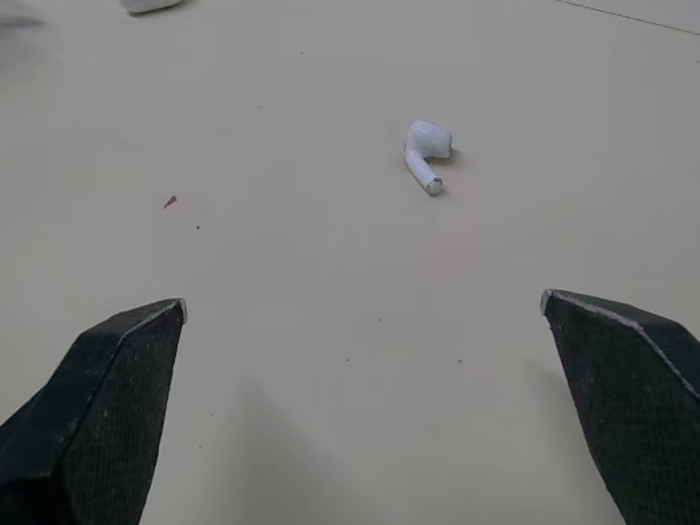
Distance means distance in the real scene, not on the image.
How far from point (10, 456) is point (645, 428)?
0.080m

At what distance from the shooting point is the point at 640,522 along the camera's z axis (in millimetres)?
73

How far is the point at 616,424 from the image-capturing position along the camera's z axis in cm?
7.9

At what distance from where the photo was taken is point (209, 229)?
18.9 centimetres

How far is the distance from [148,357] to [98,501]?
0.023 m

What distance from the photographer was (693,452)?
6.4 centimetres

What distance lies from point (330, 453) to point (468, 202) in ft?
0.336

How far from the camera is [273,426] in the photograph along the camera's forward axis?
5.22 inches

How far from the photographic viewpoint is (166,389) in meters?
0.090

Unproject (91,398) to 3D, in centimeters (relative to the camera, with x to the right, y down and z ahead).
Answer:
(-3.1, 1.7, 6.1)

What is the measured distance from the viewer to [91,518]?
0.060 metres

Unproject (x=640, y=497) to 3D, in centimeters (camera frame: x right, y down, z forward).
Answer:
(4.0, 3.2, 7.3)

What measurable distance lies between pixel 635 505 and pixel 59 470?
0.075m

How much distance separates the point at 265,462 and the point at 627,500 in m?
0.080

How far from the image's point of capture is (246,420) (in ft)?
0.437

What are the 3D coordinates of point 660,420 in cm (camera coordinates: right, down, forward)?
(4.1, 2.1, 7.0)

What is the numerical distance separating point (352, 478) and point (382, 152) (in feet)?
0.404

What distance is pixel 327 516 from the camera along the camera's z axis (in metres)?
0.117
